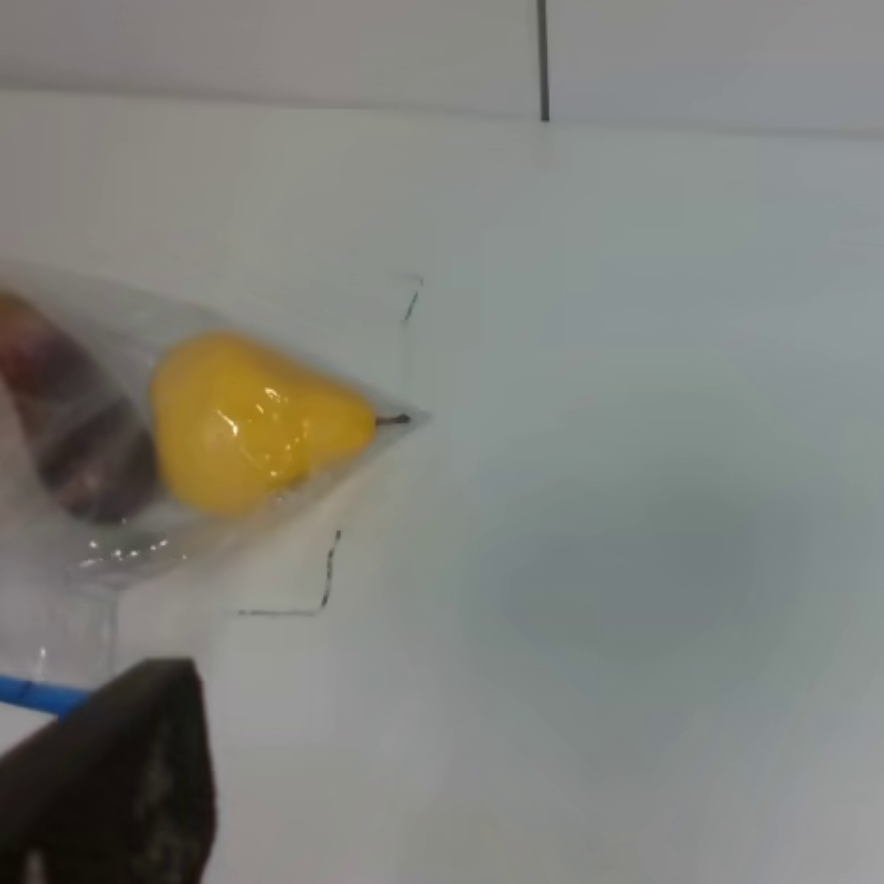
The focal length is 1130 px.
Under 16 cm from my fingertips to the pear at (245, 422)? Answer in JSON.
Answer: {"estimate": false}
